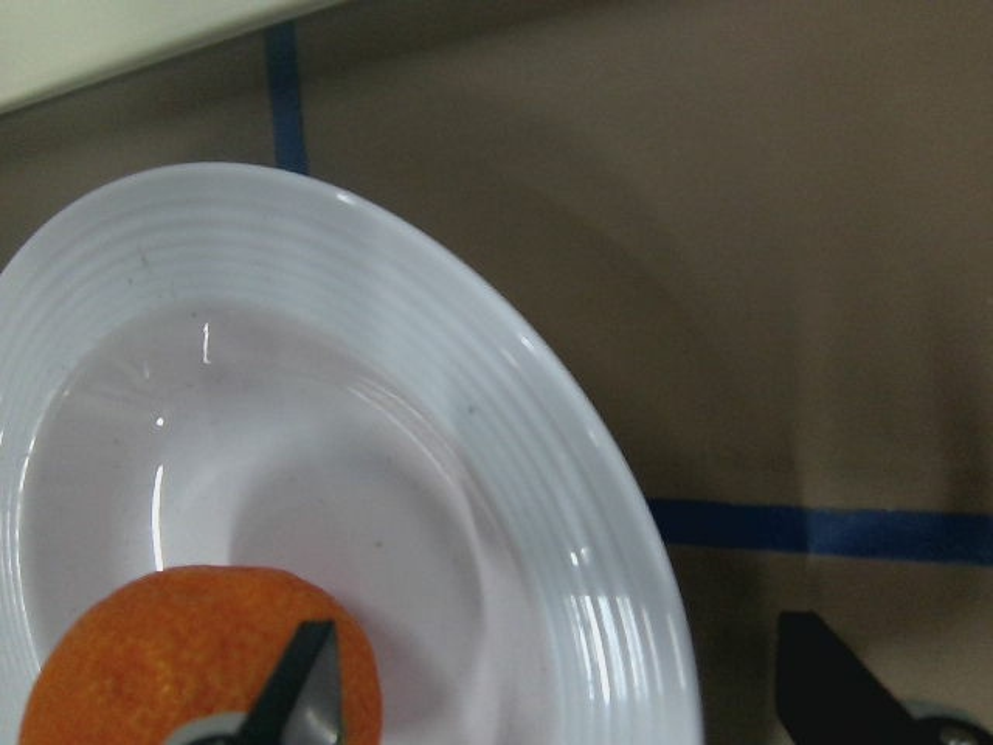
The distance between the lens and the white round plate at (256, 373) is 6.9 in.
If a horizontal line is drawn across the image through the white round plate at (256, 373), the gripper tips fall below it.
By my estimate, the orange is 5.7 in from the camera.
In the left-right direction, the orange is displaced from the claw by 3.0 in to the left.
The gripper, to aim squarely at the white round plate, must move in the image up.
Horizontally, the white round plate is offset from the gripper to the left.
